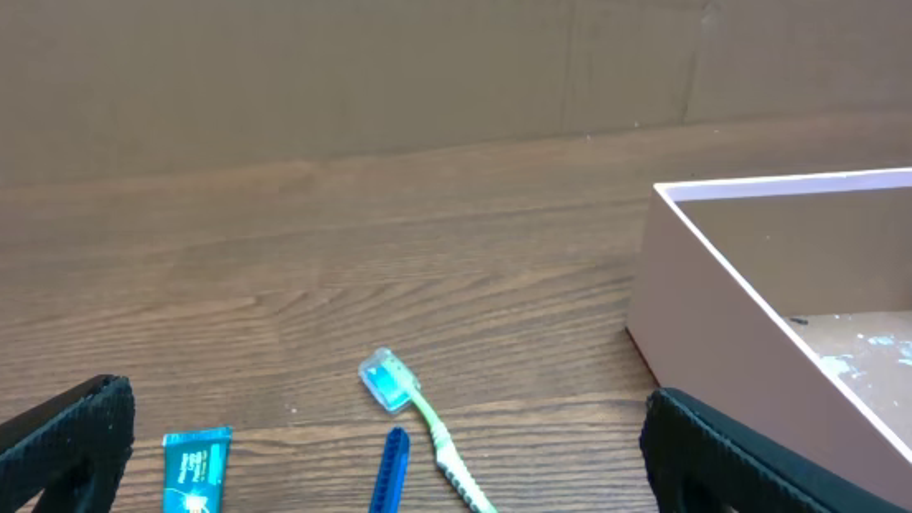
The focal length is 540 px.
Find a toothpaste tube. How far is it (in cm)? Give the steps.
Location: (195, 449)
Endpoints: (165, 470), (225, 470)
Size in the image = 225 - 165 = 60 px
Actual size ≈ 2.9 cm
Depth = focal length · actual size / size in the image = 540 · 2.9 / 60 = 26.1 cm
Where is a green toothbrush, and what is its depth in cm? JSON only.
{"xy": [390, 380], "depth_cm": 30.4}
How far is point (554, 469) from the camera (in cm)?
26.3
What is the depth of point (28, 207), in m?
0.565
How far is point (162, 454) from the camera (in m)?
0.287
